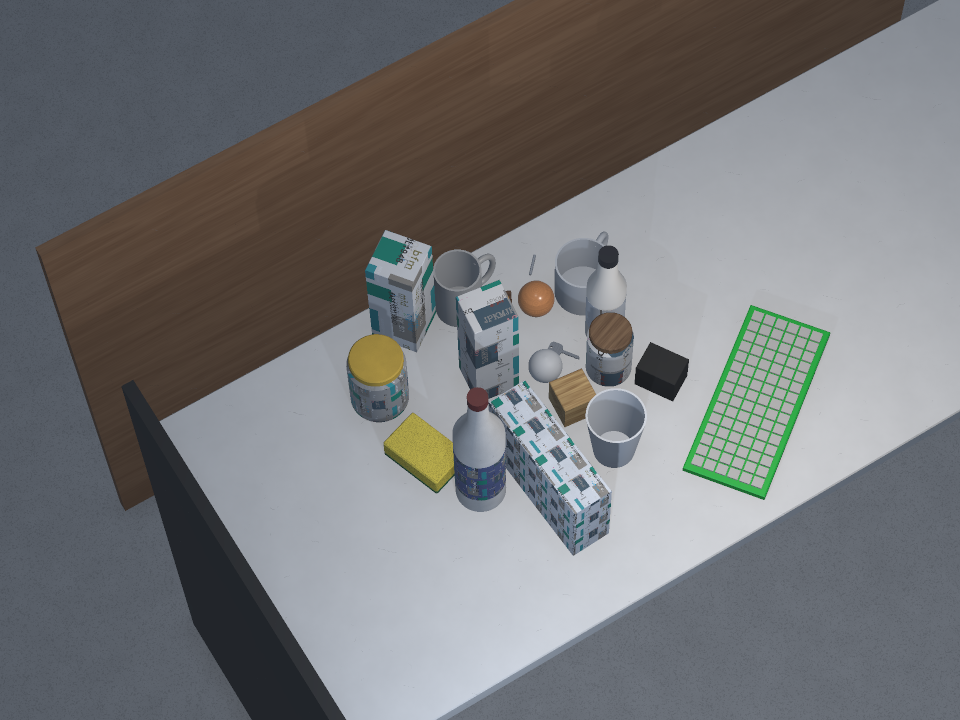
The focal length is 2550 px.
What distance separates the bottle at [605, 287] from the camera?
About 3.8 meters.
What distance separates the box at [661, 371] from the camera?
About 3.8 meters.
What distance separates the spot at [762, 541] from the camera?
About 4.6 meters.
What distance separates the spot at [547, 421] from the camera?
About 3.7 meters.
What distance separates the ball at [536, 298] from the camera?
About 3.9 meters.
